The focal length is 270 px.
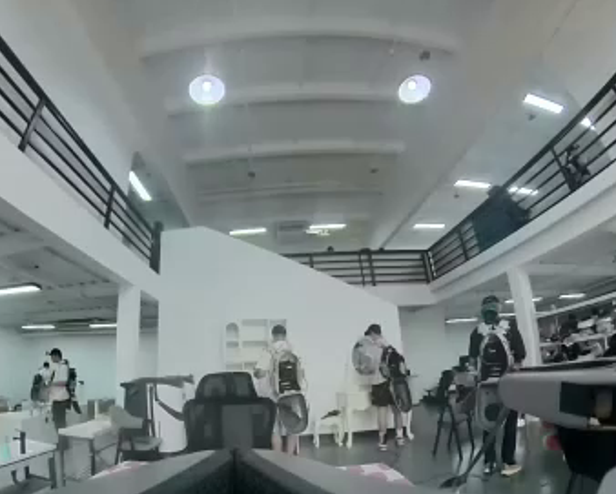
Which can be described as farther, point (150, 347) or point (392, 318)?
point (150, 347)

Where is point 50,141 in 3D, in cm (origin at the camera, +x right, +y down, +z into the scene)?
(-255.3, -130.6, 211.8)

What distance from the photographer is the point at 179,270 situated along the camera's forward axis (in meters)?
4.499

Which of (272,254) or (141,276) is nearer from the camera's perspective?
(141,276)

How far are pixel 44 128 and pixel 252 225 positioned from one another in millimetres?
8053

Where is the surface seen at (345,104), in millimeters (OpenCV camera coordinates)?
(952, -3291, 6530)

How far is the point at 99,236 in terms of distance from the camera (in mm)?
2604

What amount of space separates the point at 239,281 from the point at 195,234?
4.124 ft

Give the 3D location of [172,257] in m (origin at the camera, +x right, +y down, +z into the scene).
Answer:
(-2.406, 0.126, 4.586)

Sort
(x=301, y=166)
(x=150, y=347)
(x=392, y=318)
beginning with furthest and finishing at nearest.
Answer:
(x=301, y=166) → (x=150, y=347) → (x=392, y=318)

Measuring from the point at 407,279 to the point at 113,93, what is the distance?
7283mm

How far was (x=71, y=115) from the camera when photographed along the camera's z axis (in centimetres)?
265.5

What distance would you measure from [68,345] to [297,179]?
7844 millimetres

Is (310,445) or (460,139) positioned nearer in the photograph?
(310,445)

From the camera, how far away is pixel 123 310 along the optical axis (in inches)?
125.19

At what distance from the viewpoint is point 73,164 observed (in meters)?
2.547

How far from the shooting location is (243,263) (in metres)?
4.739

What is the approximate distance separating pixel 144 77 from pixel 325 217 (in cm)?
717.6

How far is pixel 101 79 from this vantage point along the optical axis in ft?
10.359

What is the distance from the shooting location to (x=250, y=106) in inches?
238.72

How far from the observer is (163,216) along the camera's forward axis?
737.5 centimetres

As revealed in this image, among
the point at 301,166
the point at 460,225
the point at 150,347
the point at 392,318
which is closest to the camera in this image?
the point at 392,318

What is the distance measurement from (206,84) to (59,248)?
10.651ft
